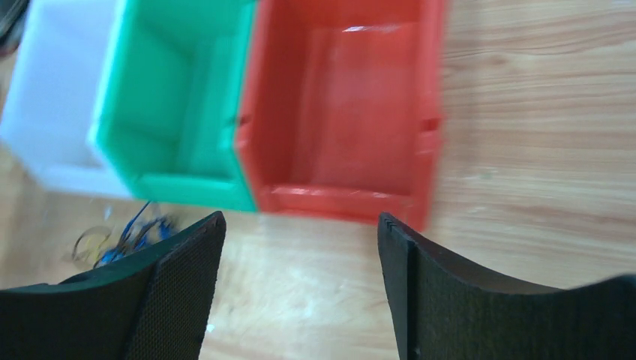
With the gripper as reference, the red bin @ <346, 104> sits to the right.
The along-axis distance from the fingertips to the red bin @ <346, 104> works out to 139 millimeters.
